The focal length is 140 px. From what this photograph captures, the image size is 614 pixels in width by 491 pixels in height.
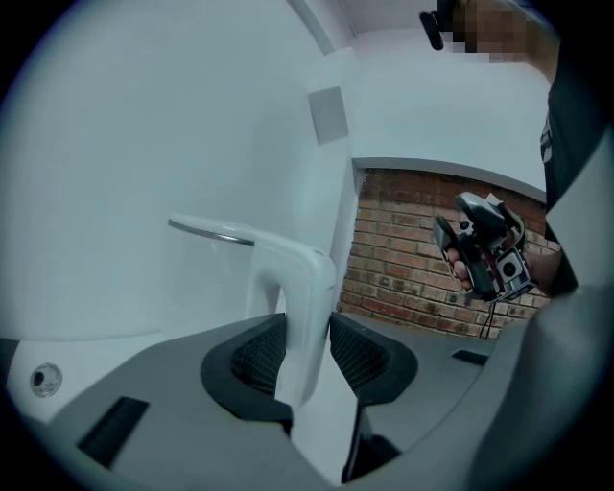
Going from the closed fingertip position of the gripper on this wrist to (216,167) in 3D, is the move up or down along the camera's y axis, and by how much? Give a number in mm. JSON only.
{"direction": "up", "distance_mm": 221}

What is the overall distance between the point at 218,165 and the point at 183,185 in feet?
0.290

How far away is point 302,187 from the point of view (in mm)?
546

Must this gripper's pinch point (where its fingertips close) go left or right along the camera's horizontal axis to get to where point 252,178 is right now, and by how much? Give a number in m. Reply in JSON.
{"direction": "left", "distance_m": 0.149}

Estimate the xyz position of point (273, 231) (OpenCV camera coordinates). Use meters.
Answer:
(-0.104, -0.042, 0.460)

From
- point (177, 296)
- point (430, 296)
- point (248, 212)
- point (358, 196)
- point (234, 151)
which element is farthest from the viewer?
point (358, 196)

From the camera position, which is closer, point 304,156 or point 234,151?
point 234,151

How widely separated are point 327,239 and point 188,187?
432 mm

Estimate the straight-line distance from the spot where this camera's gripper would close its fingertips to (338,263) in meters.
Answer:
0.513

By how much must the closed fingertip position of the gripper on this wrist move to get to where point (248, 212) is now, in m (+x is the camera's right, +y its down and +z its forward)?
(-0.160, -0.139, 0.257)

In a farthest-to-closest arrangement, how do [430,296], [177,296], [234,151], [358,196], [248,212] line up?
[358,196] > [430,296] > [248,212] > [234,151] > [177,296]

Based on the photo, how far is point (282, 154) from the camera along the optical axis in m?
0.420

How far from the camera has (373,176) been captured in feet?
2.064

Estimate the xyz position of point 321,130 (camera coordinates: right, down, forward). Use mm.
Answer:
(68, -486, 525)

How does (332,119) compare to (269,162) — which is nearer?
(269,162)

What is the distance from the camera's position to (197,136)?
0.687ft

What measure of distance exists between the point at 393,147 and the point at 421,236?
38.0cm

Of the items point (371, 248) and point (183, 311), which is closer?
point (183, 311)

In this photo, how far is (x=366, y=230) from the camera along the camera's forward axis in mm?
628

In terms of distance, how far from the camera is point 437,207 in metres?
0.479

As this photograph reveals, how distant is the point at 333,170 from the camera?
52.8 cm

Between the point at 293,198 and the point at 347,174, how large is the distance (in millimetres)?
247

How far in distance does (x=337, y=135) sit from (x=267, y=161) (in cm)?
35.0

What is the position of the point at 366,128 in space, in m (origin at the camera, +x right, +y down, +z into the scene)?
(0.268, -0.509, 0.511)

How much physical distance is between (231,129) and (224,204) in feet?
0.596

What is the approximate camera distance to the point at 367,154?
51.1 cm

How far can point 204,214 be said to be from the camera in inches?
10.57
